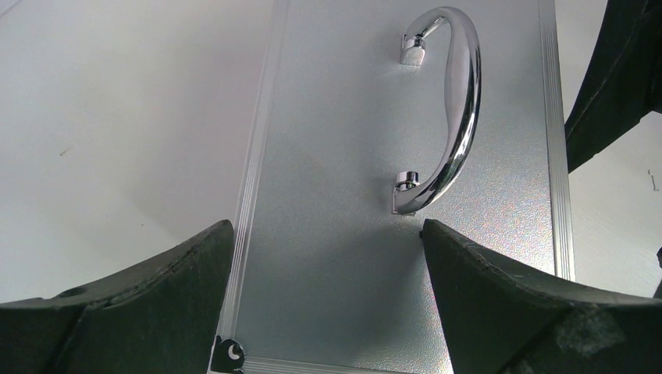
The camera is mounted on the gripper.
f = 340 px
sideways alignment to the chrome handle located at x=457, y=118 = 4cm to the right
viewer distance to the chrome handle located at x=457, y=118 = 11cm
